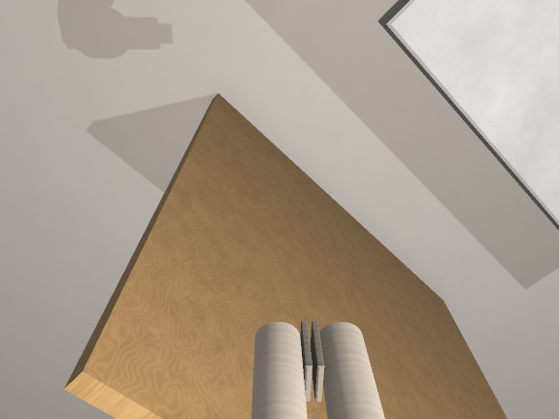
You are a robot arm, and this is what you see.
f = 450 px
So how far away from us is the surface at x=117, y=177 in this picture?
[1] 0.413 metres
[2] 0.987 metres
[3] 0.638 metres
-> [2]
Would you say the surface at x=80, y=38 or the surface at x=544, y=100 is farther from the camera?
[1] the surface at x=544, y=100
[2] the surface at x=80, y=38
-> [2]
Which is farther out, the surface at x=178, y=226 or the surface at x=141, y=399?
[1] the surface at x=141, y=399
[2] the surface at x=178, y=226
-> [2]
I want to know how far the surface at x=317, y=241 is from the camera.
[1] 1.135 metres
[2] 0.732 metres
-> [2]
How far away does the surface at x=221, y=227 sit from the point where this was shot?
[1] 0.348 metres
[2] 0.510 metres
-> [2]
